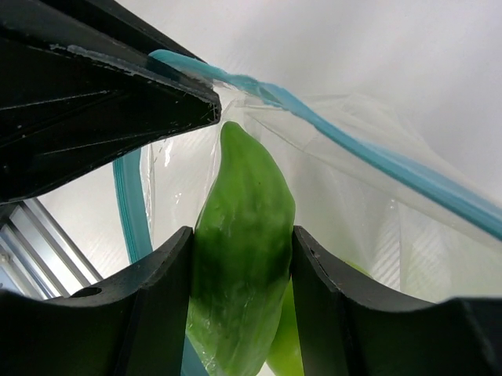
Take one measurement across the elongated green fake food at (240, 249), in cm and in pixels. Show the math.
Actual size: about 4.2 cm
Endpoints: (194, 246), (291, 254)
Size in the image = sqrt((291 - 194)^2 + (254 - 246)^2) = 97 px
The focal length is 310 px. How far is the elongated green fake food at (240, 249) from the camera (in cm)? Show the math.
Depth = focal length * actual size / size in the image = 310 * 4.2 / 97 = 13.4 cm
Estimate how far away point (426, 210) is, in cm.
22.9
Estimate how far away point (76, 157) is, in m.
0.108
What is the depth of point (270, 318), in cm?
13.6
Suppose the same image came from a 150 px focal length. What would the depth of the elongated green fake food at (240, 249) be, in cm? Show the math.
Depth = focal length * actual size / size in the image = 150 * 4.2 / 97 = 6.5 cm
